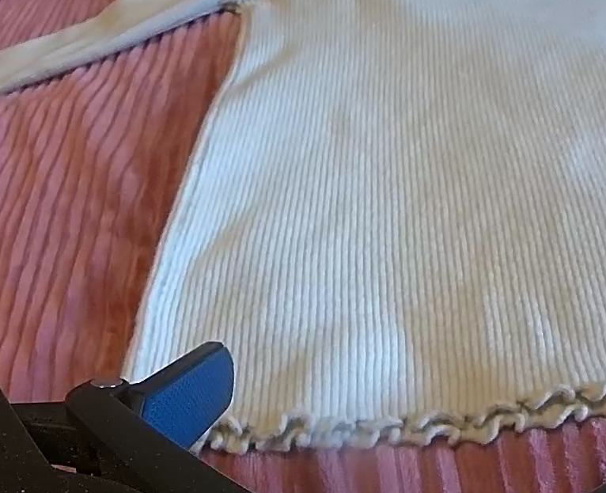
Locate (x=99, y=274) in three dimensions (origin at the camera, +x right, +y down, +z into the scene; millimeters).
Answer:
(-105, 15, 292)

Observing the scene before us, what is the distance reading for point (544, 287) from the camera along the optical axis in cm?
23.6

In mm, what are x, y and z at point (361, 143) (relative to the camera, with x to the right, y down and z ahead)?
(31, -55, 314)

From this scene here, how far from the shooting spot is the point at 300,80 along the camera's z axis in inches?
13.79

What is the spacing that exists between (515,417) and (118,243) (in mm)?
210

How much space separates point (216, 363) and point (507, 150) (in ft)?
0.69

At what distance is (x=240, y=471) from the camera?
0.22 m

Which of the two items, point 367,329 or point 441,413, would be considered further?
point 367,329

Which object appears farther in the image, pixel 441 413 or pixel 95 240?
pixel 95 240

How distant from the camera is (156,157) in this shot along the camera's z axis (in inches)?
13.46

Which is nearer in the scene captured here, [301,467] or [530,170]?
[301,467]

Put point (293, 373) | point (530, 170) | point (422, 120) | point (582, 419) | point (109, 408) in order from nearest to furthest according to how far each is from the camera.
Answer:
point (109, 408), point (582, 419), point (293, 373), point (530, 170), point (422, 120)

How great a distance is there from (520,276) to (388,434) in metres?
0.09

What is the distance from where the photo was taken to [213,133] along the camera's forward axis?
317 millimetres

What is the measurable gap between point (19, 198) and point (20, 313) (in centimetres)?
9.4

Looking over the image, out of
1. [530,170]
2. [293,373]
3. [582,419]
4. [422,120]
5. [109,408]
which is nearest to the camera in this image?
[109,408]

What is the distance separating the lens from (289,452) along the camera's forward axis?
0.718 ft

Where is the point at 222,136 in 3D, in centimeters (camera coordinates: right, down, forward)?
(-4.5, -5.9, 31.8)

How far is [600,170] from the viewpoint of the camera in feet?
0.87

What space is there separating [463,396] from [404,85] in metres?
0.19

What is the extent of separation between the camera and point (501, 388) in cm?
21.6

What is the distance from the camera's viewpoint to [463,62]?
1.099 feet

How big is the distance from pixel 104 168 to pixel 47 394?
0.14 m
